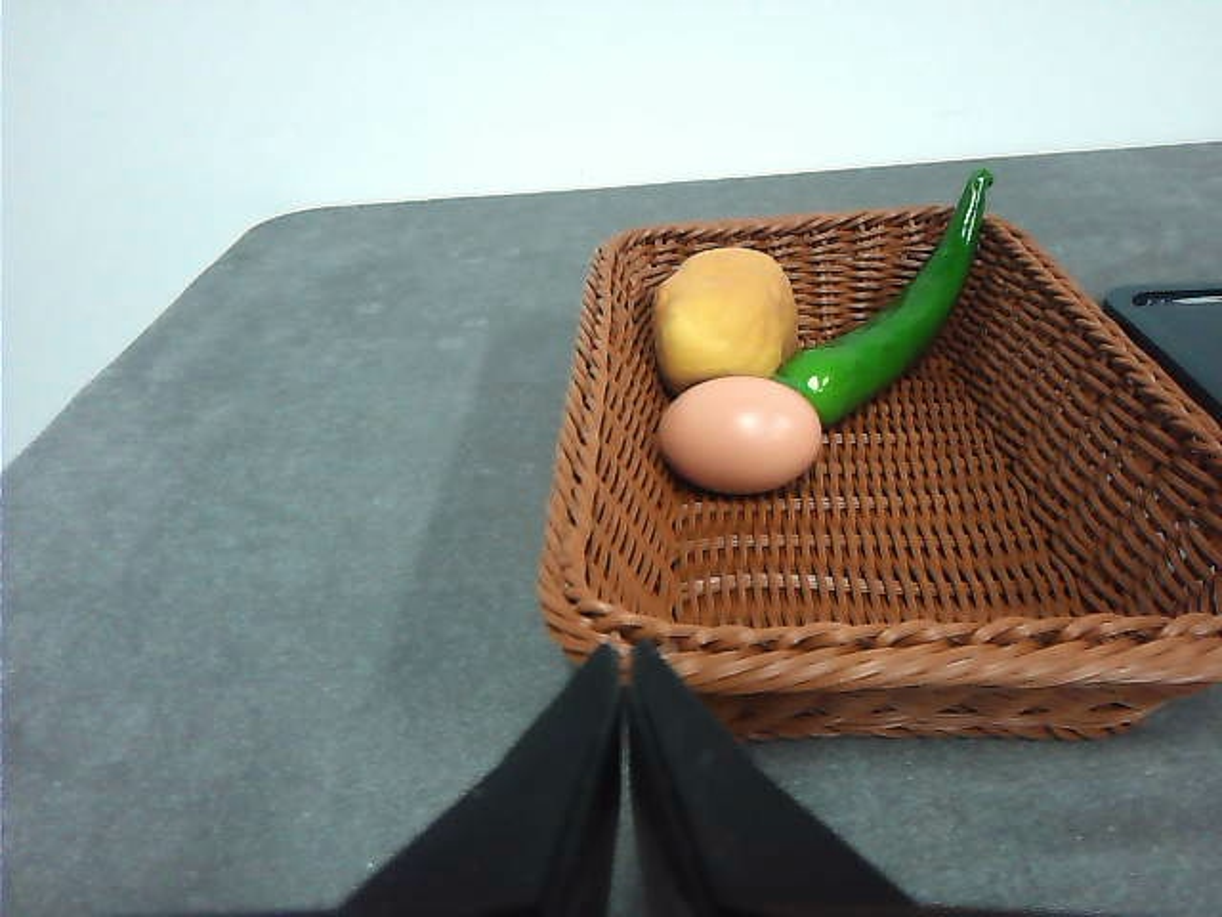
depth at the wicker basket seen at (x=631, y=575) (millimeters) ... 261
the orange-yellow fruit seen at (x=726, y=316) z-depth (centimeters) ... 35
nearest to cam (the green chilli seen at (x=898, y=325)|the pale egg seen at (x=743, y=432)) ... pale egg
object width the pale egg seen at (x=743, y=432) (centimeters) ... 6
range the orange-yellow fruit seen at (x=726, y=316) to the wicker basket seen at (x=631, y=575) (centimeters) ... 13
